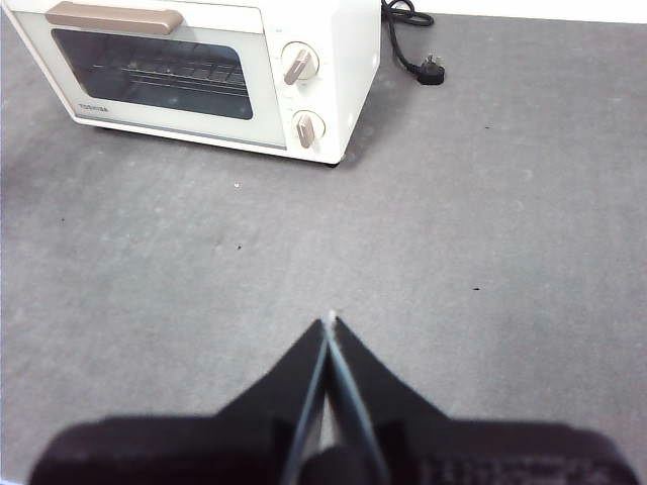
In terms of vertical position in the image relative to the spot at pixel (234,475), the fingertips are further up.
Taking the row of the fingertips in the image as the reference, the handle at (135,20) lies above it.
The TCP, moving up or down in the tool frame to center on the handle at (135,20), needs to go 10.8 cm up.
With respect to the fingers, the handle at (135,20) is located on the left.
